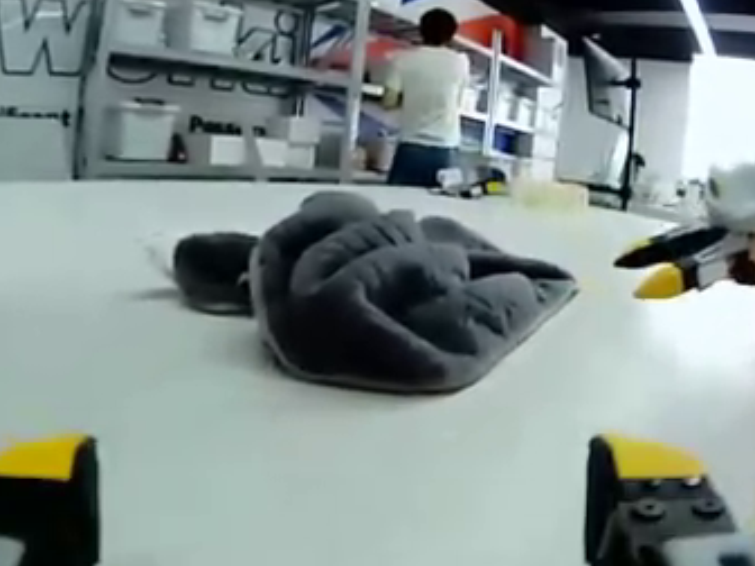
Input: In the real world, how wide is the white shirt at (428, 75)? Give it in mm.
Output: 408 millimeters
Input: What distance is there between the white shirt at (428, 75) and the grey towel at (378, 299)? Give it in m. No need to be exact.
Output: 2.44 meters
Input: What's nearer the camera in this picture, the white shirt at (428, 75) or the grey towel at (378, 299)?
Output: the grey towel
